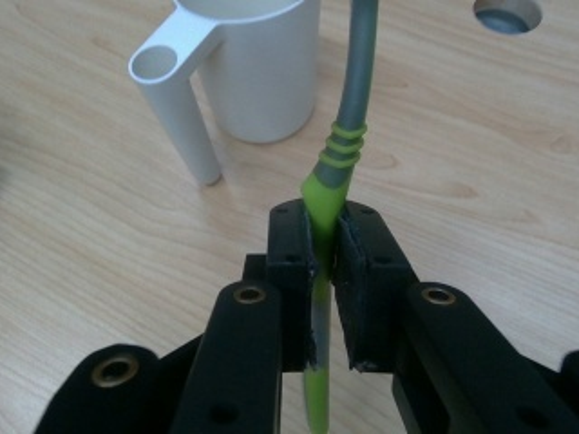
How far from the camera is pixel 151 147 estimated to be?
0.873 ft

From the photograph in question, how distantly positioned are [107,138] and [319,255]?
0.224 meters

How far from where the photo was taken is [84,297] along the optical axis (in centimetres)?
22.2

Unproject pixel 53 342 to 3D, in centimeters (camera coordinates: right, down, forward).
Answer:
(-13.0, 6.9, 21.2)

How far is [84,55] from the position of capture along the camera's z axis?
30.6 cm

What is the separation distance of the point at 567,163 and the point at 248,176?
0.199 m

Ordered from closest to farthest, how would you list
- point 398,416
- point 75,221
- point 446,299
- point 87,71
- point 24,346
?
point 446,299 < point 398,416 < point 24,346 < point 75,221 < point 87,71

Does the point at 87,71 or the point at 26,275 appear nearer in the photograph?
the point at 26,275

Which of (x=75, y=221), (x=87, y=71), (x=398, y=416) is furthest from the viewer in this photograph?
(x=87, y=71)

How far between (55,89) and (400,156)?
0.847ft

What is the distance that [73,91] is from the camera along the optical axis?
29.1 centimetres

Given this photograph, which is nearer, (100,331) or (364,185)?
(100,331)

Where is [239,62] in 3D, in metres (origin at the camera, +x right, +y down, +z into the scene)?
(-0.024, -0.076, 0.191)

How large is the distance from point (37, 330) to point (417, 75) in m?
0.292

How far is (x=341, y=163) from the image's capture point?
89mm

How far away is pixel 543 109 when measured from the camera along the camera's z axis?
0.264 meters

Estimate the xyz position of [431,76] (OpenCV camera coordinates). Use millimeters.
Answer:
(100, -99, 279)

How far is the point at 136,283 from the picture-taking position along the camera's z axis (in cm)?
22.5

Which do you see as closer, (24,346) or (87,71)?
(24,346)

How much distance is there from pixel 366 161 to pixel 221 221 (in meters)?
0.099

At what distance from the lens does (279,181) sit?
9.83 inches

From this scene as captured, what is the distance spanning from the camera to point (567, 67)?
0.911 feet

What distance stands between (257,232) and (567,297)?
173 millimetres
